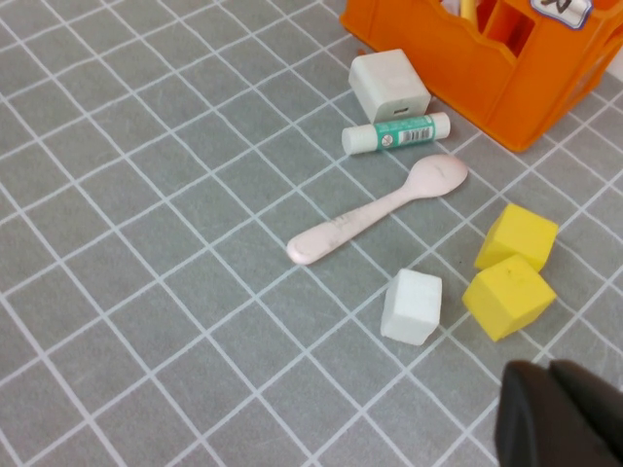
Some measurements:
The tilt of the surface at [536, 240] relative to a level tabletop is 1 deg.
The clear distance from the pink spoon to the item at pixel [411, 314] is 5 cm.
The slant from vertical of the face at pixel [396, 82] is 88 deg.
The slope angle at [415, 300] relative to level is 1 deg.
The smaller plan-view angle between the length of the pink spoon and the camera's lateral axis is 33 deg.
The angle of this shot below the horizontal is 57 deg.
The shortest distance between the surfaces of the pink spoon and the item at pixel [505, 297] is 7 cm.
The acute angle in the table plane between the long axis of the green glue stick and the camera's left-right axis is 19 deg.
